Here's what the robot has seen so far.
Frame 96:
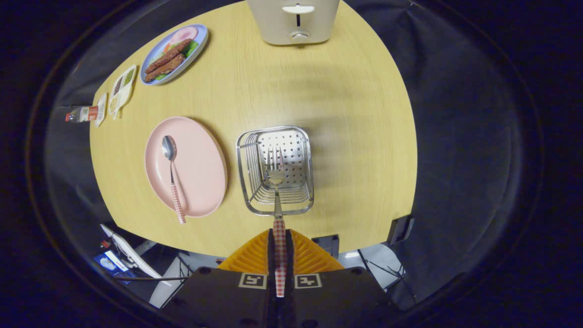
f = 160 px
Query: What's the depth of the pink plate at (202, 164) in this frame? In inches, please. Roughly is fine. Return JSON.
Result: {"result_in": 10}
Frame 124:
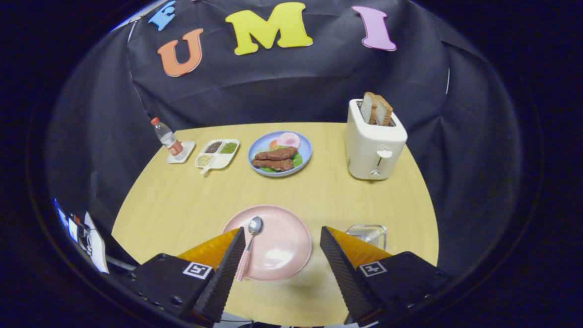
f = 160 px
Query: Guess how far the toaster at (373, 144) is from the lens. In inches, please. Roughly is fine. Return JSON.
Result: {"result_in": 12}
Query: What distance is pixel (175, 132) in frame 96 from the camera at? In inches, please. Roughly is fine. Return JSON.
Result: {"result_in": 9}
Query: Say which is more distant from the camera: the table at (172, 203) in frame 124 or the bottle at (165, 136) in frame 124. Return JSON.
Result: {"result": "bottle"}
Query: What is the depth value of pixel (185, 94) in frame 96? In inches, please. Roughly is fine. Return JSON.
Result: {"result_in": 9}
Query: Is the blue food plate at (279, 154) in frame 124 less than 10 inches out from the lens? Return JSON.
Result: {"result": false}
